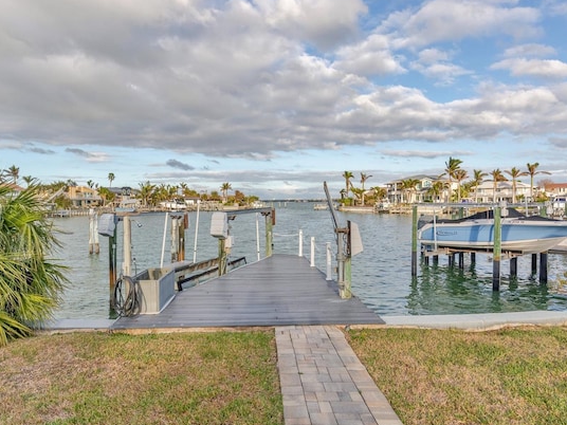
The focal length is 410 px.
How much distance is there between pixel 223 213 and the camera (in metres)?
11.0

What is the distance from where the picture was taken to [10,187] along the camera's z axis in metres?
5.67

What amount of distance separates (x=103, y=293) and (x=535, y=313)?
12.7 m

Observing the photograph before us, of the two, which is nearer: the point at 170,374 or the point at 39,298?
the point at 170,374

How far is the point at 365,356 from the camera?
4.88m

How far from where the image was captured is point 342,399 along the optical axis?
12.4 feet

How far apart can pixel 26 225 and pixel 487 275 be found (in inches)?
684

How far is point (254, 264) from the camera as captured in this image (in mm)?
12717

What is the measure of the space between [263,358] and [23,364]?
8.77ft

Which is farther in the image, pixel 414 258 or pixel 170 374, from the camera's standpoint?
pixel 414 258

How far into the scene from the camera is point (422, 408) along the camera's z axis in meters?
3.65

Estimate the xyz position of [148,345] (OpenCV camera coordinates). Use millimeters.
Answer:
(-1720, 1692, 5204)

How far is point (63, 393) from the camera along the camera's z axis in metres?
3.80

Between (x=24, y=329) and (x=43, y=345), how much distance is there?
63 centimetres

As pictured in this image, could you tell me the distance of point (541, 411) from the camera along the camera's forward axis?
3666mm

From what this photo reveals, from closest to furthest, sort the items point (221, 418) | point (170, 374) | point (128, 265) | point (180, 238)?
point (221, 418) → point (170, 374) → point (128, 265) → point (180, 238)

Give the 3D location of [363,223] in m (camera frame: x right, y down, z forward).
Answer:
(11.22, 1.58, 58.79)

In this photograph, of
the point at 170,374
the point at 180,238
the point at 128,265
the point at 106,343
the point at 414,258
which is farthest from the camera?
the point at 414,258

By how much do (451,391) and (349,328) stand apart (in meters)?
2.21

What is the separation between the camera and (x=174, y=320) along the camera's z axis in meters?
6.35

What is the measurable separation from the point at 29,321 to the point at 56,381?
203 centimetres

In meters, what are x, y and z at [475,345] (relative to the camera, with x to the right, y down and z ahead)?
(2.44, 1.69, 5.38)

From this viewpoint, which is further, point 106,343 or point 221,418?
point 106,343
